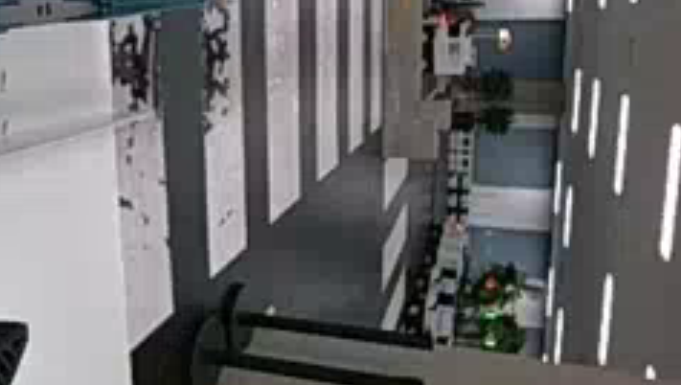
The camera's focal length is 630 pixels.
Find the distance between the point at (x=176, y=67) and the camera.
218.4 cm
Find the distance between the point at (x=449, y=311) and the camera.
996.2 cm
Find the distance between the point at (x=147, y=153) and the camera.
203.9 cm
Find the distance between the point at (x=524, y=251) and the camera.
1461.5 cm
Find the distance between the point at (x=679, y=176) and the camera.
586.8 cm
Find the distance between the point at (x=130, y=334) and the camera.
202.8 cm
